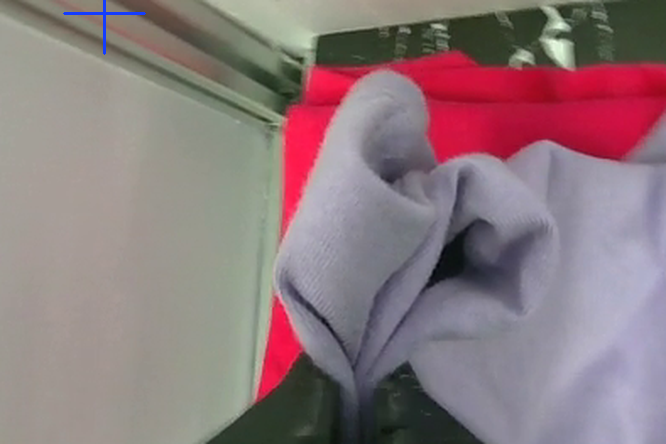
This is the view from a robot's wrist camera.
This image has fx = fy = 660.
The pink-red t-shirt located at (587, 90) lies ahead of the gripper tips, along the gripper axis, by 12.6 cm.
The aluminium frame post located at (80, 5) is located 17.2 cm from the end effector's fingertips.
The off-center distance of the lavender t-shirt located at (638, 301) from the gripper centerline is 8.3 cm right.
